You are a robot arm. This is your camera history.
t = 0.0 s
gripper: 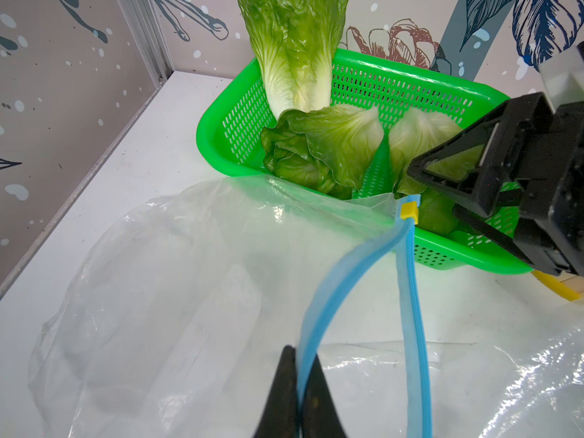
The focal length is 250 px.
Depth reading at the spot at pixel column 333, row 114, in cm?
30.2 centimeters
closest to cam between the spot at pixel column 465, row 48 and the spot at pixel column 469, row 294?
the spot at pixel column 469, row 294
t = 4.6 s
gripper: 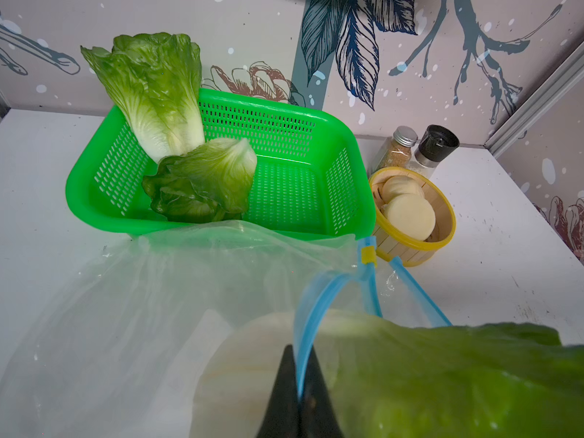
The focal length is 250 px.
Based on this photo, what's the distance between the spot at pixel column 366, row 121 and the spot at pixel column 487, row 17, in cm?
30.3 centimeters
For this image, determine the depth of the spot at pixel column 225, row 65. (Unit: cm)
48.7 centimeters
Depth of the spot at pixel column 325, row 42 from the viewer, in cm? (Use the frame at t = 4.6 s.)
49.1 centimeters
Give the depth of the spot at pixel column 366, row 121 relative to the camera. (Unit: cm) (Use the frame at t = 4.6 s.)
64.5 centimeters
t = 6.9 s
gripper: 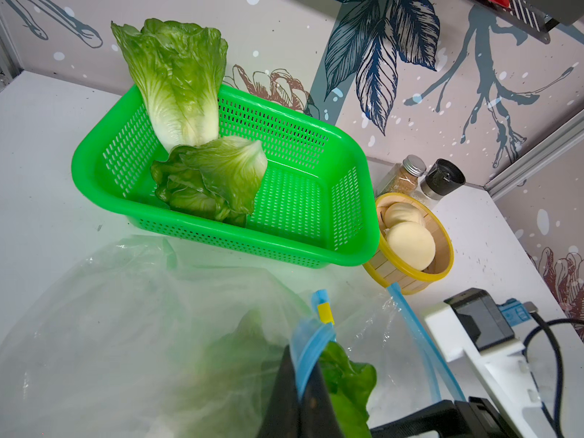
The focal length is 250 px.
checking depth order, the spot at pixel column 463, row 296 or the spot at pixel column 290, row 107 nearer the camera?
the spot at pixel column 463, row 296
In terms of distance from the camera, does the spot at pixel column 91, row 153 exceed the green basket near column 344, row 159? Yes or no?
no
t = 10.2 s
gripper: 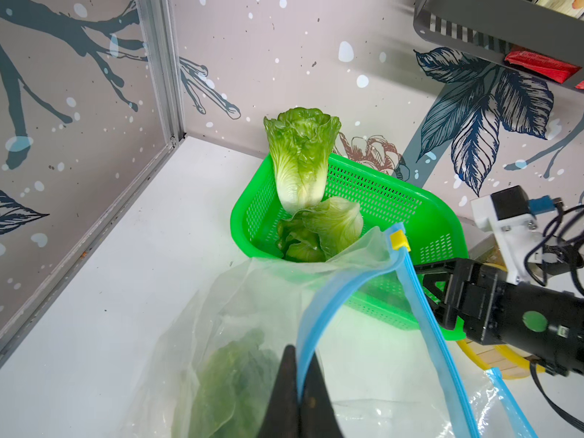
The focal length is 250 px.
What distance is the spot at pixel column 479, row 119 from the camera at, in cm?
50.2 centimeters
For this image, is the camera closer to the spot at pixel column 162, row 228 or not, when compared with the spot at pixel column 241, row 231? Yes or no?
no
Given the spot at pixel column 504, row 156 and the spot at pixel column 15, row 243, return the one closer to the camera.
the spot at pixel column 15, row 243
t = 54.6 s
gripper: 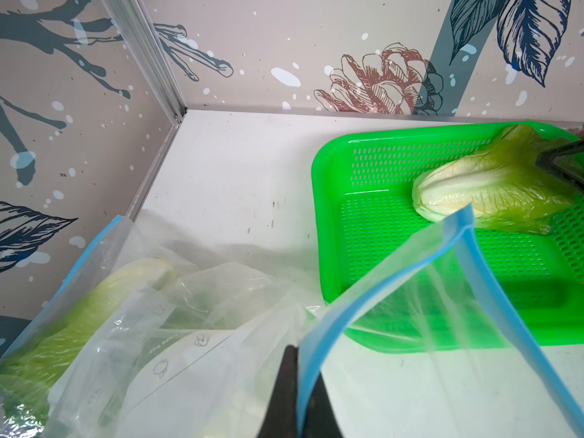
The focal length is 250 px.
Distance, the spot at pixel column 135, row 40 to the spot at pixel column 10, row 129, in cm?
26.8 centimeters
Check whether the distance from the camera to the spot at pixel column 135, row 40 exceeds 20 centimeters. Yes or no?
yes
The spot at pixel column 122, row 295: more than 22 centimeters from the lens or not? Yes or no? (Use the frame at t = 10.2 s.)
yes
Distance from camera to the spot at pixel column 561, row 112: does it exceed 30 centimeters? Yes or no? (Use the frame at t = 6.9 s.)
yes
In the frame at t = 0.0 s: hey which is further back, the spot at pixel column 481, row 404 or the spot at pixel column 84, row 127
the spot at pixel column 84, row 127
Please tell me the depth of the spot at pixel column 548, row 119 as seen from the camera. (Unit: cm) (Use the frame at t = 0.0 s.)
14.4 centimeters
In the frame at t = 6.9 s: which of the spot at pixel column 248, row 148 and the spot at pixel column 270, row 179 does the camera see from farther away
the spot at pixel column 270, row 179
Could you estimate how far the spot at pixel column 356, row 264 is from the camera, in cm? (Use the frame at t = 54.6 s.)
36.6 centimeters
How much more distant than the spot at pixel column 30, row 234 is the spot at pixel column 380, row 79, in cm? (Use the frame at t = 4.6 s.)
24.0 centimeters
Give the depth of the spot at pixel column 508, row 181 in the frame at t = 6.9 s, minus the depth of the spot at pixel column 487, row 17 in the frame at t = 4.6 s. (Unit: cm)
23.4 centimeters
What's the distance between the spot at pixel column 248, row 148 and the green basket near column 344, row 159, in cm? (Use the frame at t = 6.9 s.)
19.2 centimeters
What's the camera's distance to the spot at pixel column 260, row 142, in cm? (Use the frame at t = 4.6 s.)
47.5 centimeters
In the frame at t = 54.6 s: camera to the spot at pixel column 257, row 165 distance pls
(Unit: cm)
47.1 centimeters
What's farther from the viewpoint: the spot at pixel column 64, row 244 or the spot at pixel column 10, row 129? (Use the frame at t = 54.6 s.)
the spot at pixel column 64, row 244
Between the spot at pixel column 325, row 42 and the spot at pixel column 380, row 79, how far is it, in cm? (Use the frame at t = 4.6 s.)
16.4 centimeters
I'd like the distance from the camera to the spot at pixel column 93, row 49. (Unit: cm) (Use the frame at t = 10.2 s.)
36.4 centimeters
